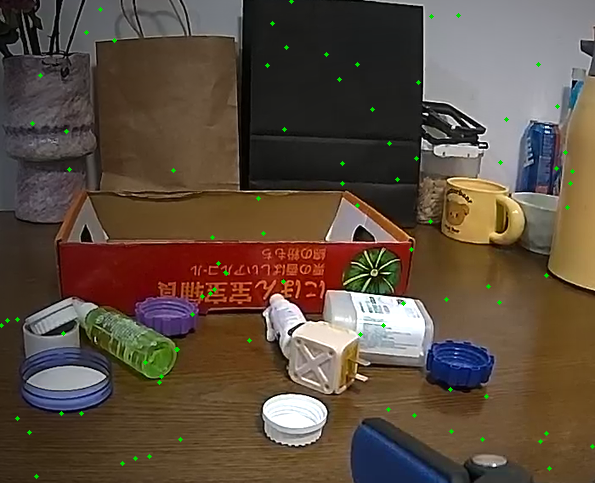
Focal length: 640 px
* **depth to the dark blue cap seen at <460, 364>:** 465 mm
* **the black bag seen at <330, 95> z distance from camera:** 877 mm
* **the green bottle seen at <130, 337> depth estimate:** 450 mm
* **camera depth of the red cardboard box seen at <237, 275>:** 562 mm
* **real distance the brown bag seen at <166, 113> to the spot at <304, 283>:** 420 mm
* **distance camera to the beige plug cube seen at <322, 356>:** 443 mm
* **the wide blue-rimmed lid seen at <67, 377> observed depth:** 414 mm
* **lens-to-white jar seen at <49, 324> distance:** 442 mm
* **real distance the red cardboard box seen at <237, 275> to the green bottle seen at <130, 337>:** 138 mm
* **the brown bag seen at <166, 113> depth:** 882 mm
